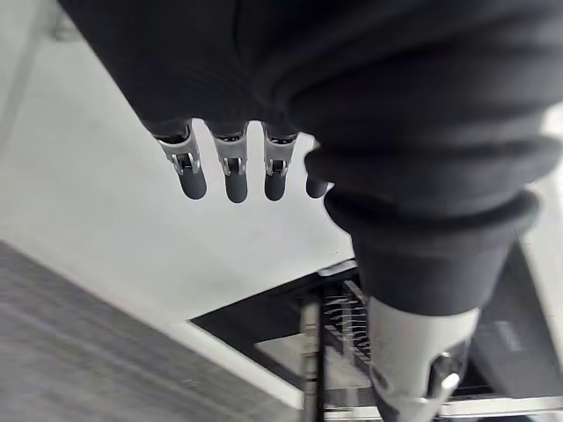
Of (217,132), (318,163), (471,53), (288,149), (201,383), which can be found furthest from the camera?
(201,383)

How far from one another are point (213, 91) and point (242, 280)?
1.455 feet

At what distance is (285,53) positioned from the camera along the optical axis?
0.049 m

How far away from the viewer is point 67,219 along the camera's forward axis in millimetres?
438

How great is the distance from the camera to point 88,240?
0.471 m

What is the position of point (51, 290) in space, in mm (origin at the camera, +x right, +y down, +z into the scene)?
(-465, 143, 520)

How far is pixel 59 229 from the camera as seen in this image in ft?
1.511

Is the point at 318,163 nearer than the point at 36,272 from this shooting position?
Yes

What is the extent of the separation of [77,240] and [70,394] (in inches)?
11.27

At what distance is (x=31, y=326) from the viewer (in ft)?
1.586

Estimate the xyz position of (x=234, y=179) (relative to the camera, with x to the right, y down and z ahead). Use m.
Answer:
(-0.035, -0.024, 0.169)

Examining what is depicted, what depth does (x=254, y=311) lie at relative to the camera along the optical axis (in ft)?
1.838

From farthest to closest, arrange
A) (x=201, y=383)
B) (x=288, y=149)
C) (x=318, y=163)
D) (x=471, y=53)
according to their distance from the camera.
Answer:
(x=201, y=383) > (x=288, y=149) > (x=318, y=163) > (x=471, y=53)

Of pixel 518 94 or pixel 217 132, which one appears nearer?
pixel 518 94

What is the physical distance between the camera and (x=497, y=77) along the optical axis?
3.7 centimetres

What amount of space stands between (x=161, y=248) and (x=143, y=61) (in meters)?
0.442

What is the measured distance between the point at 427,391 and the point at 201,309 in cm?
60.3

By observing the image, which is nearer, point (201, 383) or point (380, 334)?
point (380, 334)

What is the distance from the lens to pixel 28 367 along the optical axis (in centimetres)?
46.0

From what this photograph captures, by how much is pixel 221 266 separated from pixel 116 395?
0.366 meters

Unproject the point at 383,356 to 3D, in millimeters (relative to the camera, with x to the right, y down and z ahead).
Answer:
(28, 40, 78)

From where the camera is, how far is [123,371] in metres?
0.559

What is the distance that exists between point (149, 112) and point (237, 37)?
4.3 centimetres
